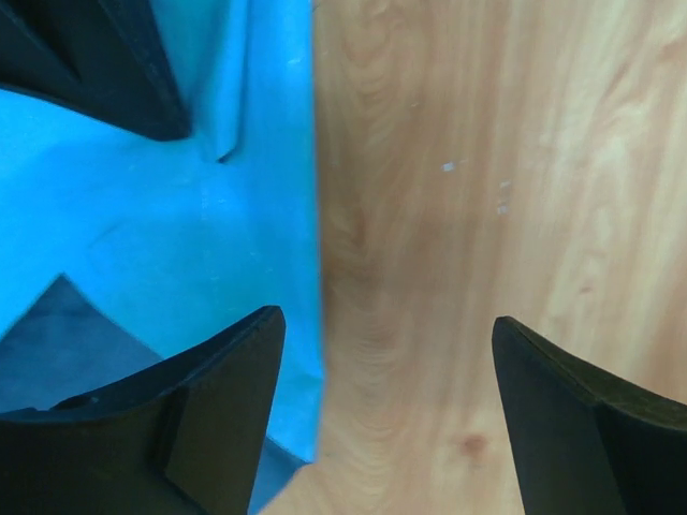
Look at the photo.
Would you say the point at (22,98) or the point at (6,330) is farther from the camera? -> point at (6,330)
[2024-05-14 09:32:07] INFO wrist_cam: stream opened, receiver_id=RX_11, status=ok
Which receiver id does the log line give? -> RX_11
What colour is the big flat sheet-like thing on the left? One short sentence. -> It's bright blue.
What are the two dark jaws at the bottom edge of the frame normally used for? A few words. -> gripping and picking things up
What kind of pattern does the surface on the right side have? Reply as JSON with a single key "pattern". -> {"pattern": "wood grain"}
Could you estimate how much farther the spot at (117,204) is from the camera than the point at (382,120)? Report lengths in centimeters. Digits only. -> 3.3
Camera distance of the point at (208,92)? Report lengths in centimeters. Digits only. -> 16.4
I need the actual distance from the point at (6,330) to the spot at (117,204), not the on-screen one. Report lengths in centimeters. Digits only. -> 9.3
